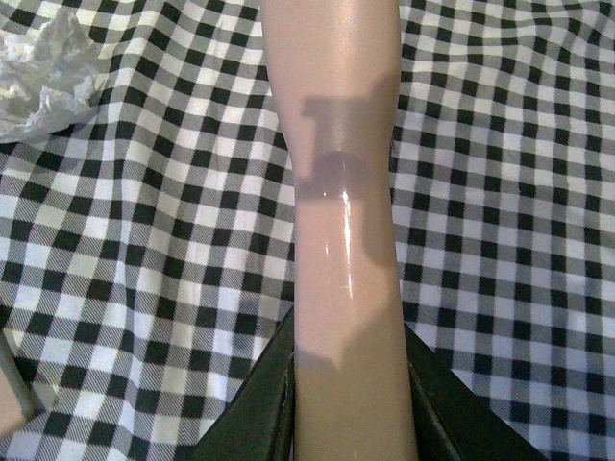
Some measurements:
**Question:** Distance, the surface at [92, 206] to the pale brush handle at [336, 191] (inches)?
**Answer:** 6.0 in.

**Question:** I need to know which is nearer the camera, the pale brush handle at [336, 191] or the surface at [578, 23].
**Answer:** The pale brush handle at [336, 191].

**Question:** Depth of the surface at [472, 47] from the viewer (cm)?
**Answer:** 23.3 cm.

